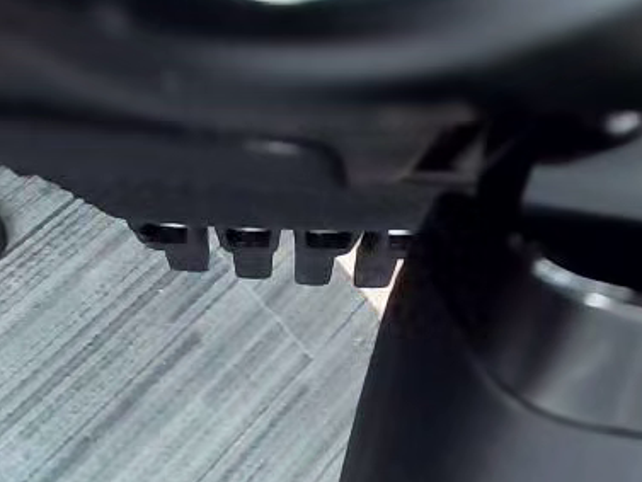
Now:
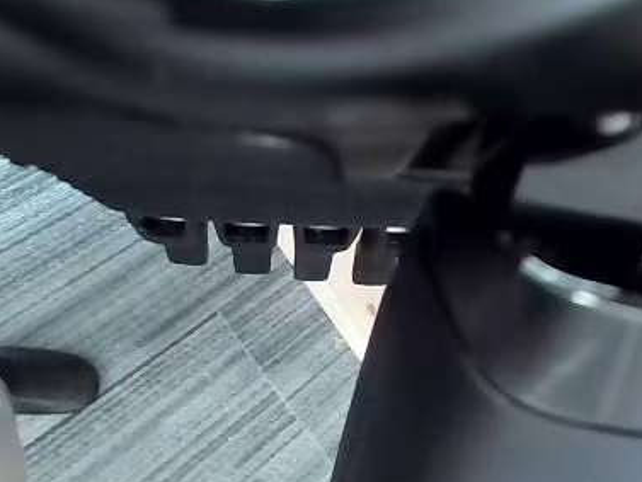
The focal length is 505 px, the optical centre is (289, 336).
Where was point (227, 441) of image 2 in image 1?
[158, 294]
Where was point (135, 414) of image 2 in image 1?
[53, 269]
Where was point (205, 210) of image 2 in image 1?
on the gripper
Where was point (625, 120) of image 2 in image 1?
on the gripper
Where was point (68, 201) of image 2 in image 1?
out of view
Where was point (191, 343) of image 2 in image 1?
hidden
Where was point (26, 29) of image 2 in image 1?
on the gripper
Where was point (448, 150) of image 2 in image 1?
on the gripper
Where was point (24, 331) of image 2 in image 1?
out of view
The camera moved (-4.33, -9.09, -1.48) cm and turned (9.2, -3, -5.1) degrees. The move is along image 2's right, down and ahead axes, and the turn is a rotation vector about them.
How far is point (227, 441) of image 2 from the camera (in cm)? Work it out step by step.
In image 1: (158, 294)
Lens distortion: small
With the camera's turn undone = (158, 294) rotated by (-9.2, 3, 5.1) degrees = (187, 365)
Disparity in y = 365 - 441 = -76 px
Pixels from centre = 365 - 336 = 29 px
Depth = (focal length × move down - pixels from centre × move ahead) / disparity = (505 × (-9.09) - 29 × (-1.48)) / (-76) = (-4590.45 - (-42.92)) / (-76) = -4547.53 / (-76) = 59.8 cm
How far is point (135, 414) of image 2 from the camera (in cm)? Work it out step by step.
In image 1: (53, 269)
Lens distortion: small
With the camera's turn undone = (53, 269) rotated by (-9.2, 3, 5.1) degrees = (90, 332)
Disparity in y = 332 - 414 = -82 px
Pixels from centre = 332 - 336 = -4 px
Depth = (focal length × move down - pixels from centre × move ahead) / disparity = (505 × (-9.09) - (-4) × (-1.48)) / (-82) = (-4590.45 - 5.92) / (-82) = -4596.37 / (-82) = 56.1 cm
